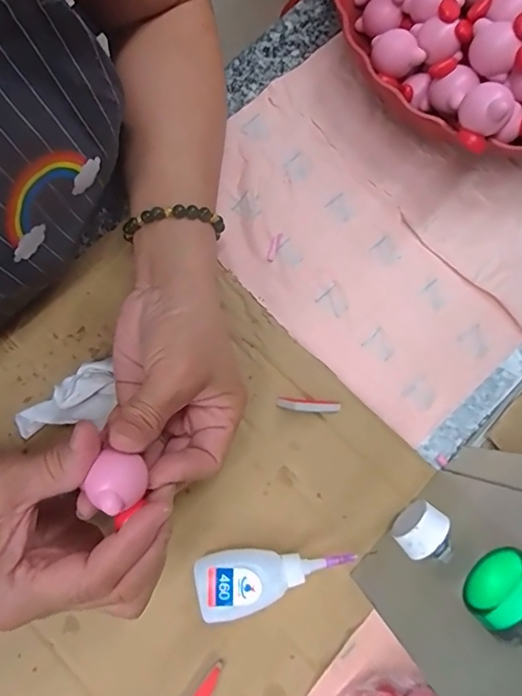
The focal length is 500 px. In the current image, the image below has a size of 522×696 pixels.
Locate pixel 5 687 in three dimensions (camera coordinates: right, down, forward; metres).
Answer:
(-0.150, 0.198, 0.294)

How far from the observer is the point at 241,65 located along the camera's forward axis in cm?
36.2

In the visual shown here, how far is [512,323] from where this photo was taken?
346 millimetres

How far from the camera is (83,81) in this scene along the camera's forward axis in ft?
0.72

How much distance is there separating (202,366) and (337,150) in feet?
0.66

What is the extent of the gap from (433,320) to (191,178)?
0.611 feet

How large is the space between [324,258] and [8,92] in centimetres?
21.6

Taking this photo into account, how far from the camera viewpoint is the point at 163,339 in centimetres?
25.2

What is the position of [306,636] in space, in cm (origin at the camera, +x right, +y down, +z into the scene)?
(2.6, 16.9, 30.8)

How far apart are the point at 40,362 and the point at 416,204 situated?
0.926 ft

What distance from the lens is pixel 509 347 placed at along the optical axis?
343 mm

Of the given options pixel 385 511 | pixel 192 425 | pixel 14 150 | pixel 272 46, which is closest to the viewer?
pixel 14 150

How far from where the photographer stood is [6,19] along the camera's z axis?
0.18 m

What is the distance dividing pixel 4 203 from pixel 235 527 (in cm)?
22.4

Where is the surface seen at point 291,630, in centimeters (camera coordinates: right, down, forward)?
(1.7, 16.6, 30.7)

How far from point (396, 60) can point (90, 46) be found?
210 millimetres

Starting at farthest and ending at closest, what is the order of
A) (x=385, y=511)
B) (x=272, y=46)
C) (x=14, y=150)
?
(x=272, y=46)
(x=385, y=511)
(x=14, y=150)

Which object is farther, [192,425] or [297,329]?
[297,329]

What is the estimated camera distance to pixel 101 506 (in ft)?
0.72

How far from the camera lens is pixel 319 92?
0.36m

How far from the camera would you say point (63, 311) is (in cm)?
32.8

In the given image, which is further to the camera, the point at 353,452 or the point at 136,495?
the point at 353,452

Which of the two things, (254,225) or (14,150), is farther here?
(254,225)
